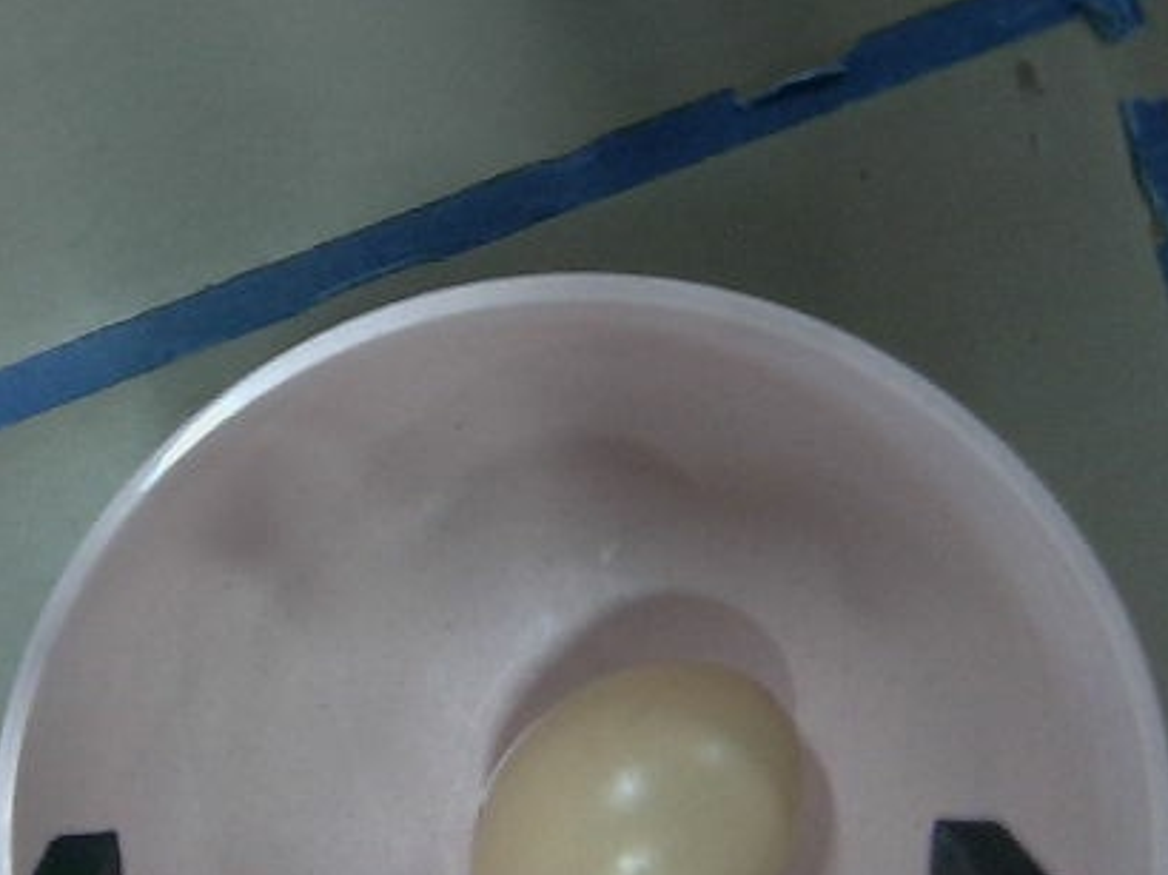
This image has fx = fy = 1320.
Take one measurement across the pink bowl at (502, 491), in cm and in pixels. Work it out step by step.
Actual span ~ 13.8 cm
Edge pixels: (21, 672), (1146, 672)
Apparent span = 1146 - 21 = 1125 px
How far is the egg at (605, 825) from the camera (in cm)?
20.3
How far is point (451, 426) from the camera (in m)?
0.202
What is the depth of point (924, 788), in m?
0.201
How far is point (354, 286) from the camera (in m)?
0.228
